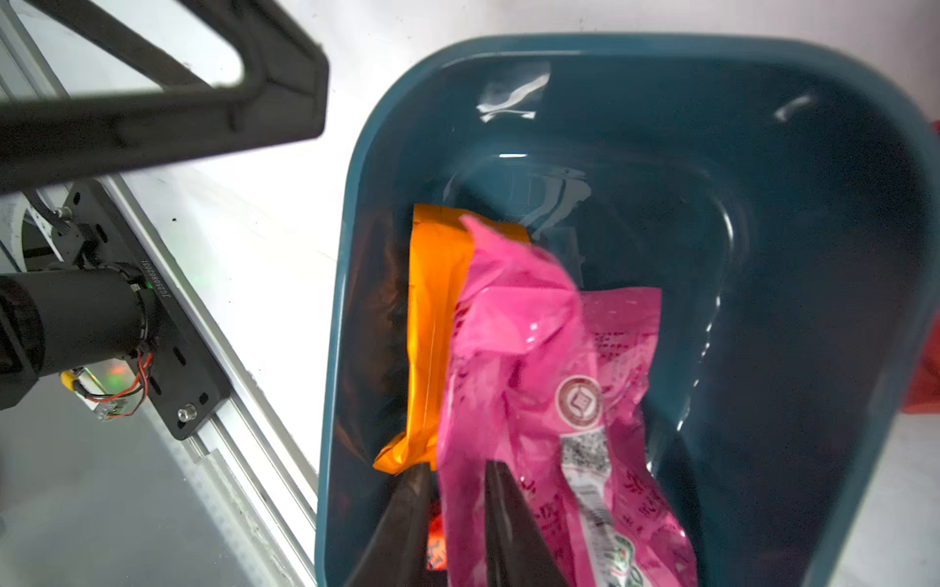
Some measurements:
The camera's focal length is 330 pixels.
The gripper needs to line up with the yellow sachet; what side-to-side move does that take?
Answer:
Left 9 millimeters
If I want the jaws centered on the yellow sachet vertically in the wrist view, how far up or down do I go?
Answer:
Up 43 millimeters
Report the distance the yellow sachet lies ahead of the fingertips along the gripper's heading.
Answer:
Around 71 millimeters
